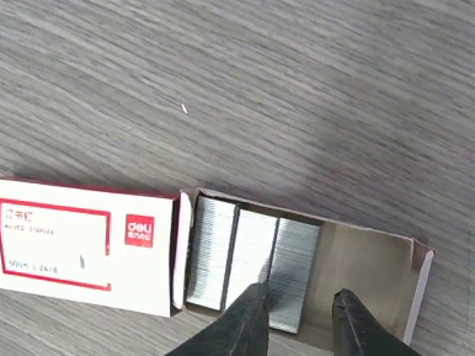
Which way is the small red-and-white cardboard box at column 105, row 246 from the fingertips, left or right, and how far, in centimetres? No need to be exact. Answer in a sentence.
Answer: The left/right gap between the gripper fingers and the small red-and-white cardboard box at column 105, row 246 measures 6 centimetres left.
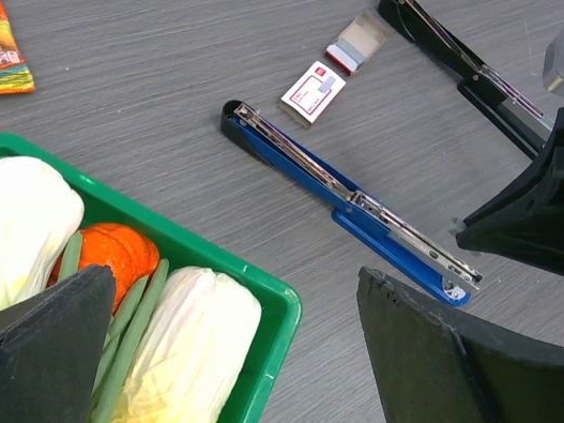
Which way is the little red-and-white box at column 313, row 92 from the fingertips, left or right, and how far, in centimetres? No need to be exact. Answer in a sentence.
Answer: The left/right gap between the gripper fingers and the little red-and-white box at column 313, row 92 measures 7 centimetres right.
